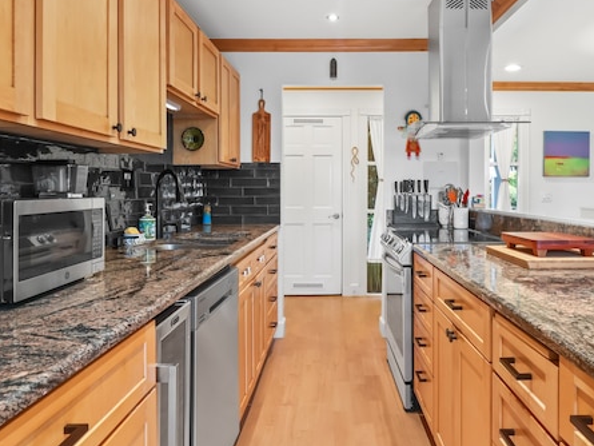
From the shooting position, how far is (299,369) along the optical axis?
2.98 m

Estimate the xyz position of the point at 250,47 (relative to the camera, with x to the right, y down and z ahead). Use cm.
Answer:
(-39, -150, 360)

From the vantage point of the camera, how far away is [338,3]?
2.81 meters

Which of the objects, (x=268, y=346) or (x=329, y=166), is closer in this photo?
(x=268, y=346)

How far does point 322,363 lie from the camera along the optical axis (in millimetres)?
3056

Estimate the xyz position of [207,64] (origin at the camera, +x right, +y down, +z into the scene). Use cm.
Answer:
(-59, -106, 286)

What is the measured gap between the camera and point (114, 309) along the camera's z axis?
1124 millimetres

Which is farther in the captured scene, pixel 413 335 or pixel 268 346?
pixel 268 346

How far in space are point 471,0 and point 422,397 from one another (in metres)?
2.36

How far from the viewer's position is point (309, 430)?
225 cm

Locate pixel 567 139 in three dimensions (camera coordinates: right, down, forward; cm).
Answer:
(330, -102, 495)

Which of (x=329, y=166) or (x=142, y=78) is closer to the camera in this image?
(x=142, y=78)

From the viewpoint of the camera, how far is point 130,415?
1068mm

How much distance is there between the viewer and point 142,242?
2.47 m

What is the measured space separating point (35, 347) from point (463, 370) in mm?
1291

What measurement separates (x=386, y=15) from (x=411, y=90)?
727 millimetres

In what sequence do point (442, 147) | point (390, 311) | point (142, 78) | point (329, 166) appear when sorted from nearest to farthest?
point (142, 78), point (390, 311), point (442, 147), point (329, 166)

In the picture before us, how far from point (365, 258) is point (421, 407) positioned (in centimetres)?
263

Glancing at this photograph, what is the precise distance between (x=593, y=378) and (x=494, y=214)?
7.20ft

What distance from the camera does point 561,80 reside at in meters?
4.86

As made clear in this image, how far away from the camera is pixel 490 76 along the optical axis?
107 inches

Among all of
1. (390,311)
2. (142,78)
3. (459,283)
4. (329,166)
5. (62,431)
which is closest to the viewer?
(62,431)

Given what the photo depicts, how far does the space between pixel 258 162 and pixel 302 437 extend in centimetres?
221
